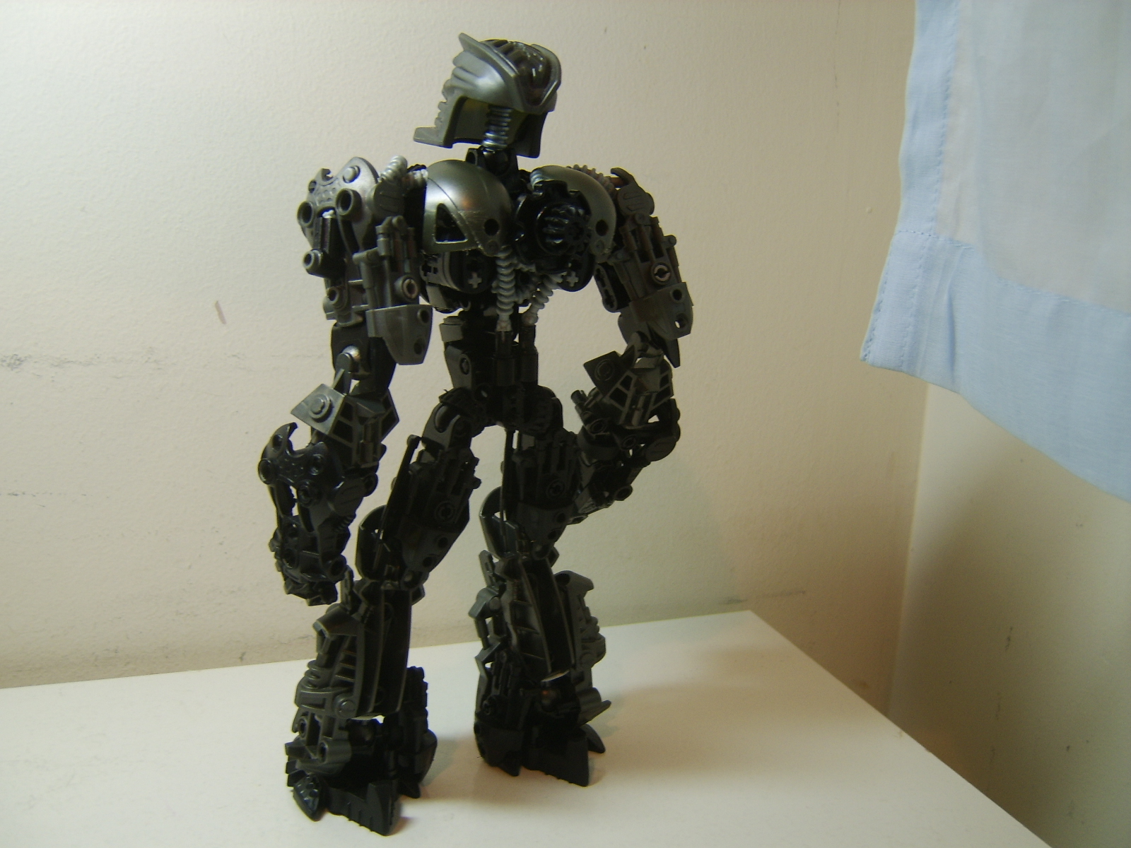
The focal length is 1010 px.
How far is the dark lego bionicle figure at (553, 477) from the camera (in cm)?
35.8
